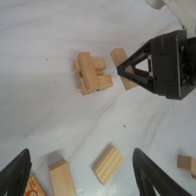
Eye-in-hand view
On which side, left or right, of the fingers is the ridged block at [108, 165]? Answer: right
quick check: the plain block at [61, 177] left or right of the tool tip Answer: left
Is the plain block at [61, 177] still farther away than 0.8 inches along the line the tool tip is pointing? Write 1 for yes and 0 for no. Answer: 1
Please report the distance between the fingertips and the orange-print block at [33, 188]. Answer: approx. 13.2 centimeters
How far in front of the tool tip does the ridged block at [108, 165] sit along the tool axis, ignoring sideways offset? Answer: approx. 7.2 centimeters
